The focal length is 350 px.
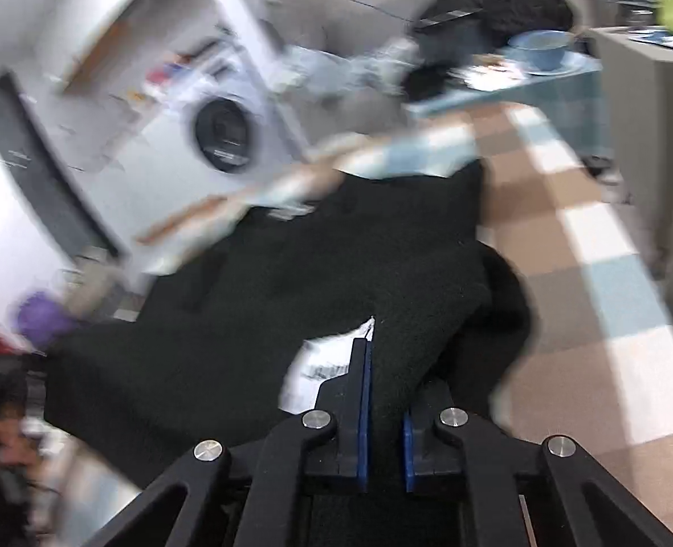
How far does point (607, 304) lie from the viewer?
167mm

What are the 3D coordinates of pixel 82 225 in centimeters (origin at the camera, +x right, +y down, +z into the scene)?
(-218.7, -38.3, 236.5)

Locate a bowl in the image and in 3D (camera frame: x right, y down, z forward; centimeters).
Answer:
[539, 47], at (54.9, -63.8, 69.8)

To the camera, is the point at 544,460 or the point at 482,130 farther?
the point at 482,130

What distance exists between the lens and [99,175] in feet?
7.919

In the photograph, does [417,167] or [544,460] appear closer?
[544,460]

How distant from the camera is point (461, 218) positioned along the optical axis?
276 mm

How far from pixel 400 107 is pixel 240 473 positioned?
1.594 m

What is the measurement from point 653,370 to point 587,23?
274.3cm

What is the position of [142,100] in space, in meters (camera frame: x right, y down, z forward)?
(-1.662, -1.388, 2.304)

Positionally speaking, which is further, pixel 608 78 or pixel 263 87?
pixel 263 87

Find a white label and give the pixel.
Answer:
(318, 367)

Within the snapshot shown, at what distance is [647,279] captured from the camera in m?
0.158

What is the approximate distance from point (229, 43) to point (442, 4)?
1.164 m

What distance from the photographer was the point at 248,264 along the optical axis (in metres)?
0.410

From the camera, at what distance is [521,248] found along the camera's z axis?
0.238 metres

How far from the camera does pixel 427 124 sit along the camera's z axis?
20.41 inches

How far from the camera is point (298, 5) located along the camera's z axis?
156.1cm

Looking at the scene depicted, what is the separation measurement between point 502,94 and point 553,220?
712 mm
